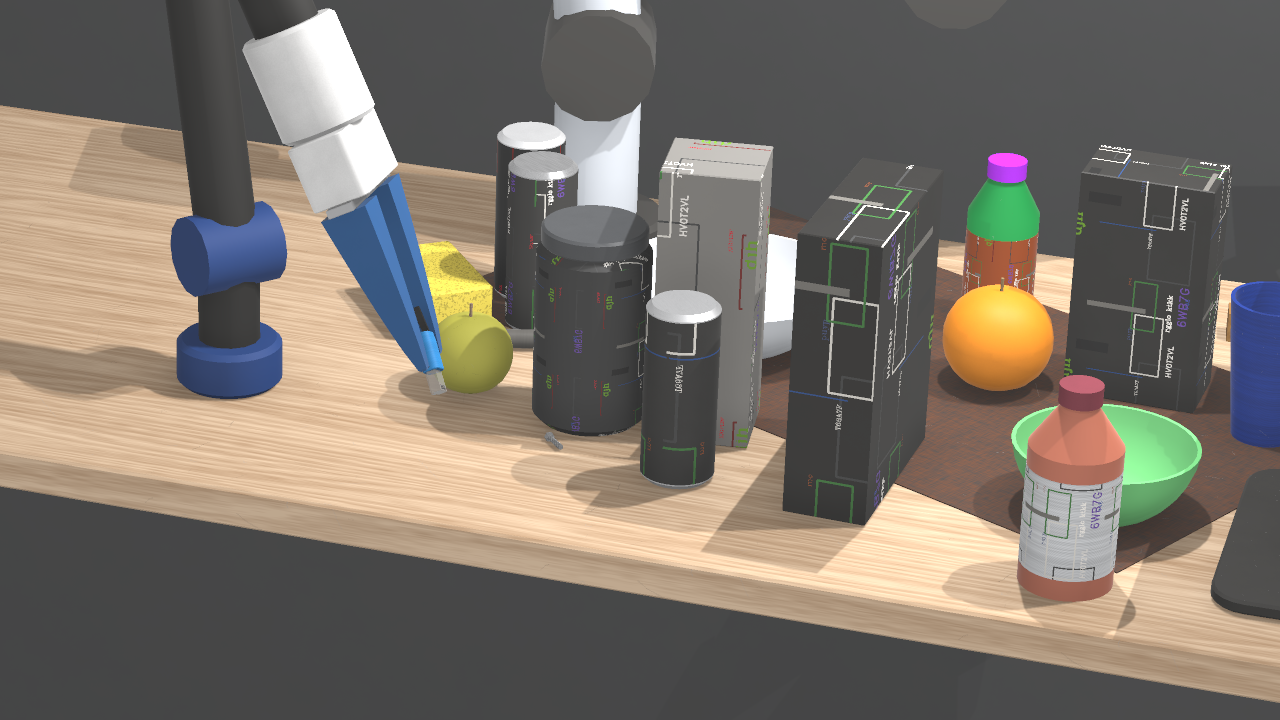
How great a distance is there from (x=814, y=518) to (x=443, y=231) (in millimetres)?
581

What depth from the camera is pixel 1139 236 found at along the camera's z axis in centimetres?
288.7

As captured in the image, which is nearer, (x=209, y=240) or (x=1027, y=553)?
(x=1027, y=553)

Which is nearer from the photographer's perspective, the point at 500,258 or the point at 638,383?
the point at 638,383

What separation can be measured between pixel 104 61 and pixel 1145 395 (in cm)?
122.3

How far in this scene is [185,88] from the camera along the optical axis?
2.839 meters

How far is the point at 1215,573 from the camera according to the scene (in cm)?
266.8

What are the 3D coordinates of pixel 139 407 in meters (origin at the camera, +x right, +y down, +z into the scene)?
(-0.365, 0.035, 2.874)

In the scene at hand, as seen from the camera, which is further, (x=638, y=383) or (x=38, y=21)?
(x=38, y=21)

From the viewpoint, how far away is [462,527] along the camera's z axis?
271.4 centimetres

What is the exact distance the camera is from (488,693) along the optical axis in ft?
12.691

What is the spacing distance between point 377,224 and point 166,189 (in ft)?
2.289

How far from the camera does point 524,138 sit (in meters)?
3.027

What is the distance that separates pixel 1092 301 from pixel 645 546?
0.435m

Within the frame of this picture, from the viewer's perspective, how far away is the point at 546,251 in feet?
9.246

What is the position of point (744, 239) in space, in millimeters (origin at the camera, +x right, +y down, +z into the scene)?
(74, -85, 2779)

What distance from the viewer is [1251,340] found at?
284.1cm

